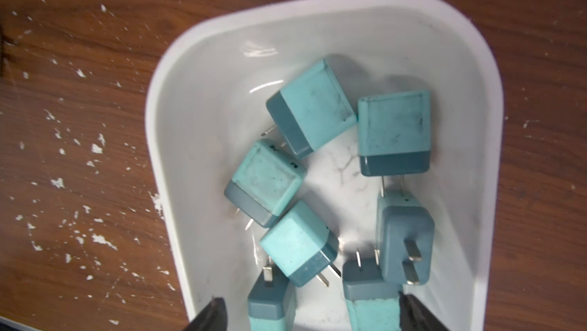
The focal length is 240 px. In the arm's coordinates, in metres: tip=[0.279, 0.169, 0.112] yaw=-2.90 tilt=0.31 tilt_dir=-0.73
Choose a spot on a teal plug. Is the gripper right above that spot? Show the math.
Teal plug: pixel (300, 243)
Going straight down, the gripper lands at: (319, 233)
Gap right in the image: about -0.013 m
Gap up in the image: about -0.006 m
Image right, in the arm's axes = (cos(yaw), sin(yaw)) = (cos(-2.90), sin(-2.90)) = (-0.971, -0.239)
Image up, in the arm's axes = (-sin(yaw), cos(yaw)) = (0.239, -0.971)
Move = gap right * image right + gap up * image up = -0.013 * (-0.971, -0.239) + (-0.006) * (0.239, -0.971) = (0.011, 0.009) m
Target = tip + move = (0.279, 0.169) + (0.011, 0.009) = (0.290, 0.178) m
Distance to move = sqrt(0.011^2 + 0.009^2) = 0.014 m
Lined up (within 0.02 m)? 0.014 < 0.02, so yes
